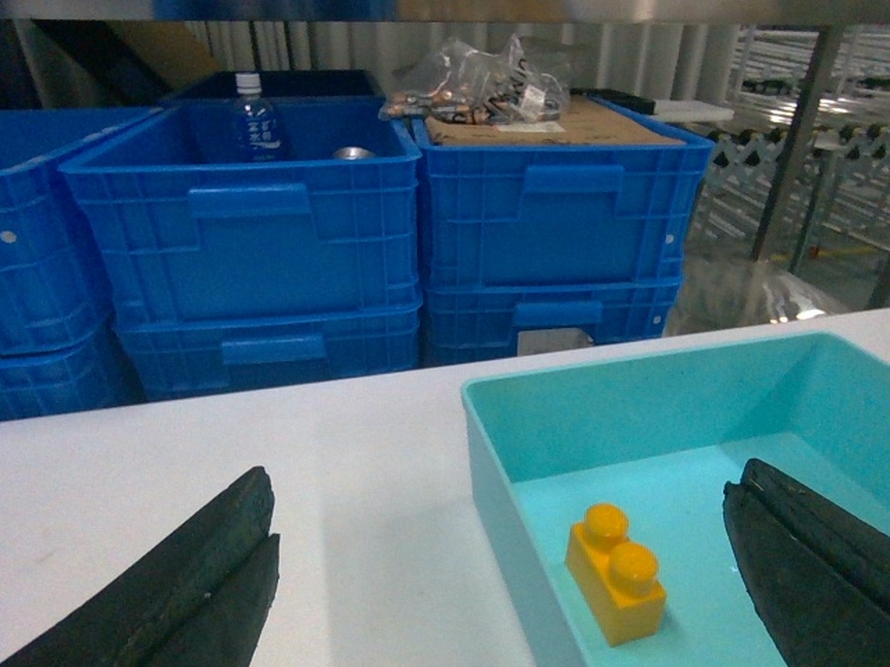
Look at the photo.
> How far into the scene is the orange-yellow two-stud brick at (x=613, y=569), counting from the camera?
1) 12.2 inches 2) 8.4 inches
1
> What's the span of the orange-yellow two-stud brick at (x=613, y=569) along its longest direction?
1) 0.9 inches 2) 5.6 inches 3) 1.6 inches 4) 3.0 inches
4
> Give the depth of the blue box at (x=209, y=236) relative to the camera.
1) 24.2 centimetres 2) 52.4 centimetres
2
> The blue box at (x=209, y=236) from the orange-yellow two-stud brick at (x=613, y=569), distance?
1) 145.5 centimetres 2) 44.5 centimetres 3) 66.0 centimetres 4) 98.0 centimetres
2
